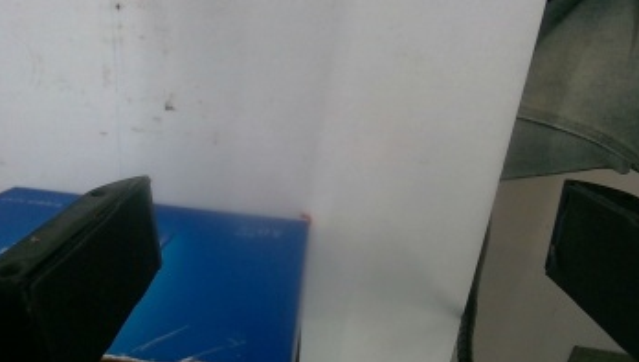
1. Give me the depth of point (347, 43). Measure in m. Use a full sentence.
Looking through the camera, point (347, 43) is about 0.279 m away.
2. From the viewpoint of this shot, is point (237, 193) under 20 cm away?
Nope
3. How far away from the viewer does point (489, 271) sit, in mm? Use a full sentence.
The range from the camera to point (489, 271) is 1078 mm.
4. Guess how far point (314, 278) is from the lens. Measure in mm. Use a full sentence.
The estimated depth of point (314, 278) from the camera is 340 mm.
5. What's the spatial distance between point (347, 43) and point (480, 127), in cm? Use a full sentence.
The distance of point (347, 43) from point (480, 127) is about 11.5 cm.
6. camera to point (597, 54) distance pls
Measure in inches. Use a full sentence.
From the viewpoint of this photo, point (597, 54) is 15.1 in away.
